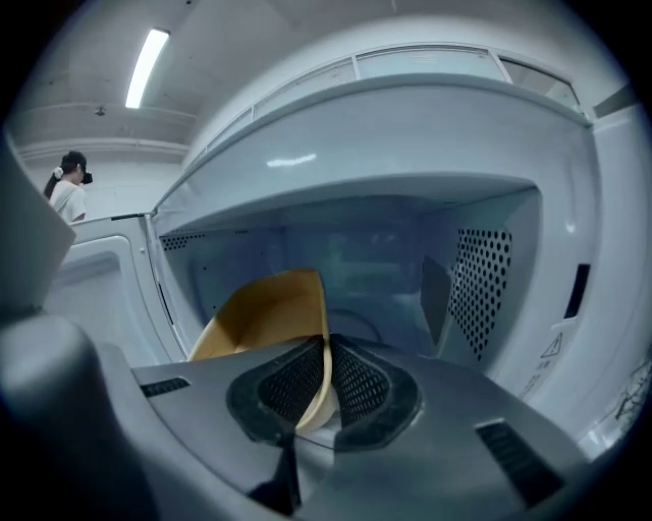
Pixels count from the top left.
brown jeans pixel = Not in this picture.
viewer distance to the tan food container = 17.7 cm.
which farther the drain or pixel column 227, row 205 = Not in this picture.
